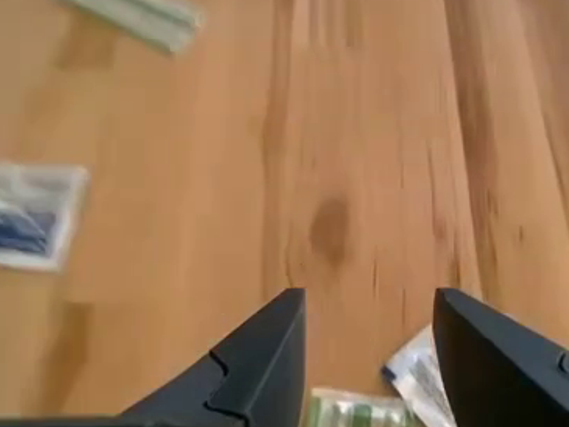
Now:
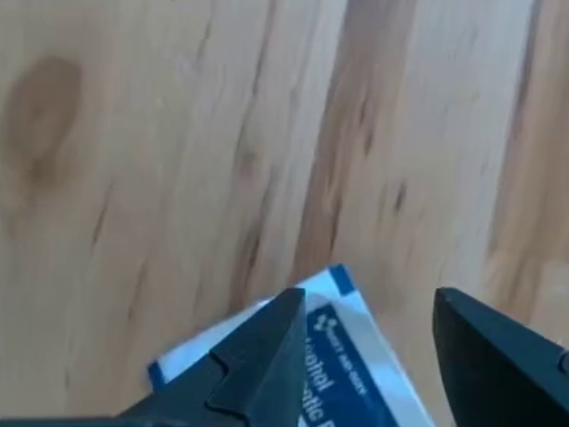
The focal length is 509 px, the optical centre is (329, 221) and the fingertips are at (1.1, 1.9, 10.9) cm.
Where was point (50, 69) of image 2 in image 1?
[331, 205]
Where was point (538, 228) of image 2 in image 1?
out of view
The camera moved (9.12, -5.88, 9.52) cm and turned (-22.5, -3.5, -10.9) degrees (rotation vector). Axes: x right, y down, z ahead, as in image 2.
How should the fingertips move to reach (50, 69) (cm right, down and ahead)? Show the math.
Same point in image 1: (331, 205)
Lens distortion: small
Corrected for the turn = (331, 205) rotated by (22.5, 3.5, 10.9) degrees = (388, -4)
Shift in x = 388 - 50 = 338 px
Pixels from centre = 388 - 329 = 59 px
Depth = (focal length * move right - pixels from centre * move ahead) / shift = (509 * 9.12 - 59 * 9.52) / 338 = (4642.08 - 561.68) / 338 = 4080.4 / 338 = 12.1 cm
Right of the camera = (x - centre x) * depth / focal length = (50 - 329) * 12.1 / 509 = -6.6 cm
Down from the camera = (y - centre y) * depth / focal length = (69 - 221) * 12.1 / 509 = -3.6 cm
From the fingertips = (right, down, depth) - fingertips = (-6.6, -3.6, 12.1) - (1.1, 1.9, 10.9) = (-7.7, -5.5, 1.2) cm
Between the fingers? no
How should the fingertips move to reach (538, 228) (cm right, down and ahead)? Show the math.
Same point in image 1: out of view, so can't triangulate
Depth ~ 12.1 cm
Right of the camera = (x - centre x) * depth / focal length = (538 - 329) * 12.1 / 509 = 5.0 cm
Down from the camera = (y - centre y) * depth / focal length = (228 - 221) * 12.1 / 509 = 0.2 cm
From the fingertips = (right, down, depth) - fingertips = (5.0, 0.2, 12.1) - (1.1, 1.9, 10.9) = (3.9, -1.7, 1.2) cm
Between the fingers? no
